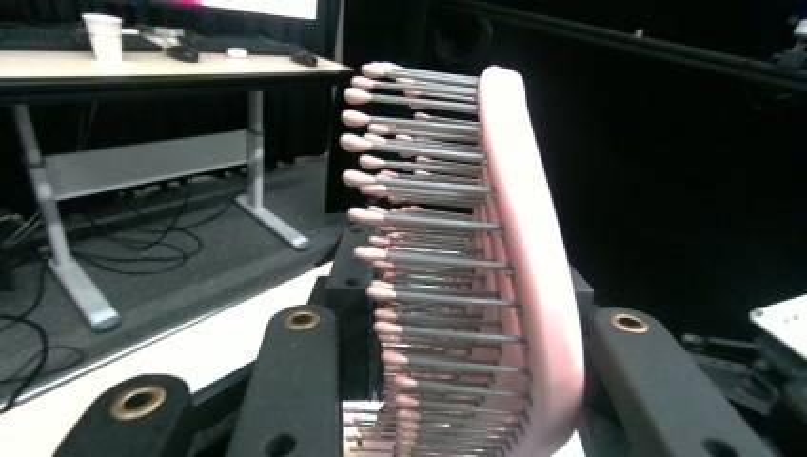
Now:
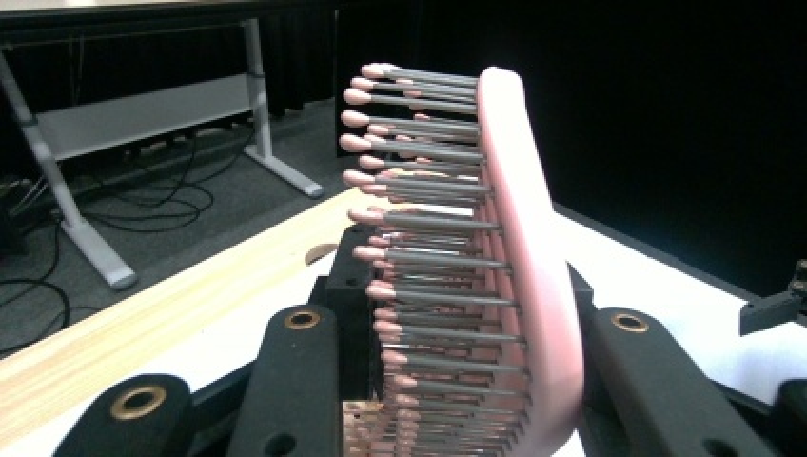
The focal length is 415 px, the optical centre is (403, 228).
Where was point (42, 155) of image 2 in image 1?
[44, 195]
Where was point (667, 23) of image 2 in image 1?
[621, 122]
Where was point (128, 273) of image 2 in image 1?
[111, 314]
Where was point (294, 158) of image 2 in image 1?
[283, 210]
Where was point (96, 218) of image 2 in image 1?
[84, 257]
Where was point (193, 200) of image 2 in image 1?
[182, 245]
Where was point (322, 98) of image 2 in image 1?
[314, 154]
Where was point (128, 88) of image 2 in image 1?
[133, 136]
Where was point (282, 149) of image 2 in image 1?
[272, 200]
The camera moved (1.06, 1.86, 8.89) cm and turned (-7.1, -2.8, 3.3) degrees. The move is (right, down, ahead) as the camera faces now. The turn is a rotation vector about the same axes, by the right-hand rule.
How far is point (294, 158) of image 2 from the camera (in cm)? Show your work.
Same point in image 1: (283, 210)
Lens distortion: small
With the camera's turn undone = (283, 210) rotated by (7.1, 2.8, -3.3) degrees = (301, 165)
Parallax in x = 301 - 294 = 7 px, too small to triangulate
Estimated depth ≈ 189.0 cm
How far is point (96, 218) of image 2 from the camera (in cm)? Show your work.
Same point in image 1: (84, 257)
Lens distortion: small
With the camera's turn undone = (84, 257) rotated by (7.1, 2.8, -3.3) degrees = (117, 222)
Parallax in x = 117 - 96 = 21 px
Pixels from centre = 117 - 403 = -286 px
Depth = (focal length · move right - pixels from centre · move ahead) / parallax = (415 · 1.06 - (-286) · 8.89) / 21 = (439.9 - (-2542.54)) / 21 = 2982.44 / 21 = 142.0 cm
